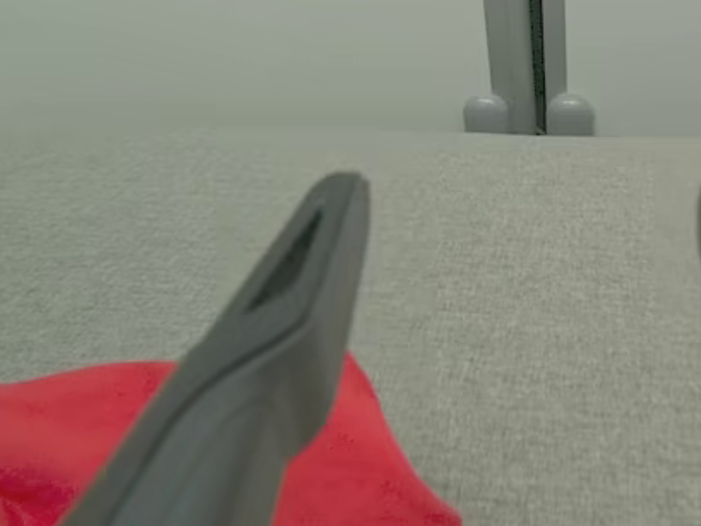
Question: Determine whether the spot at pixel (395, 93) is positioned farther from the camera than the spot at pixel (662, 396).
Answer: Yes.

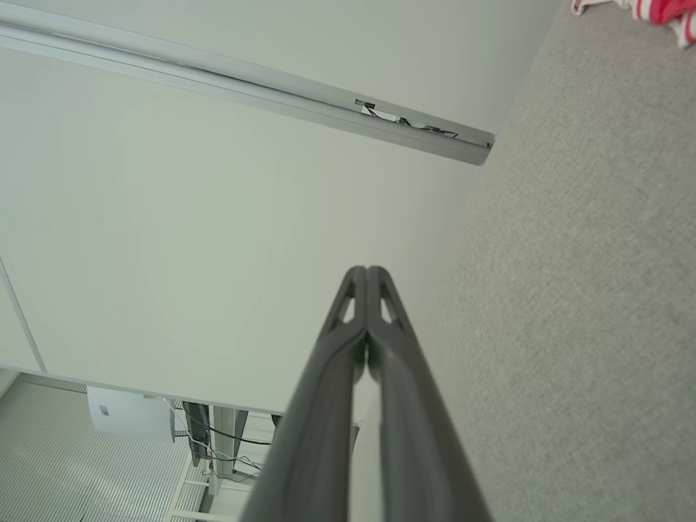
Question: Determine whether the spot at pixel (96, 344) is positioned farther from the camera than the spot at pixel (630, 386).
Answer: Yes.

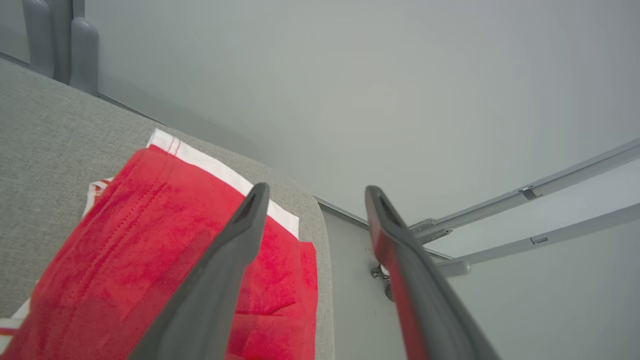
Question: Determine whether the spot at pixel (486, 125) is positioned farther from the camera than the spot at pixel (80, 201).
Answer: Yes.

